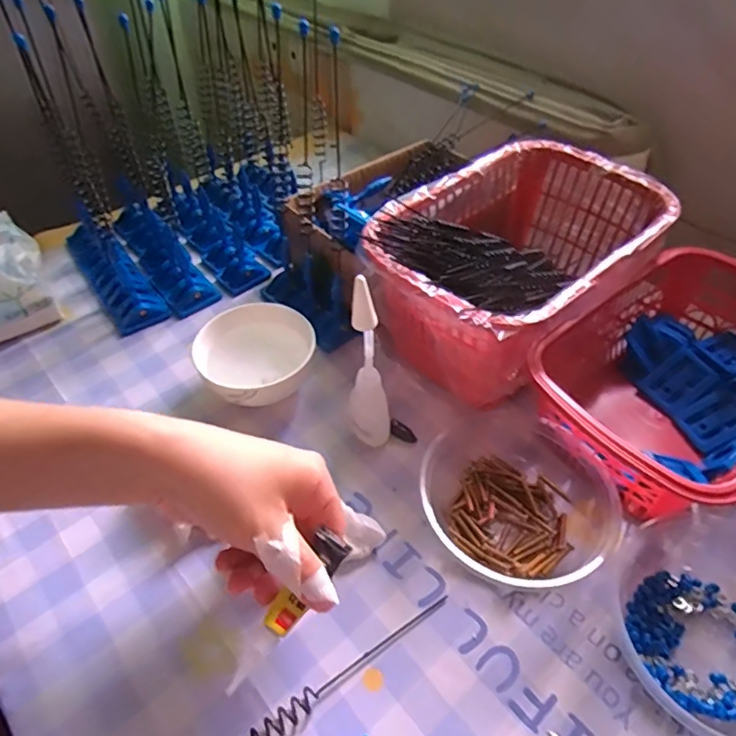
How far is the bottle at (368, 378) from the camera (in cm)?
35.7
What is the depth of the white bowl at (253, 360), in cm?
43.0
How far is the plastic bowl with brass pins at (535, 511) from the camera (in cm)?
36.2
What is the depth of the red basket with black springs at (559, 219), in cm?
44.4
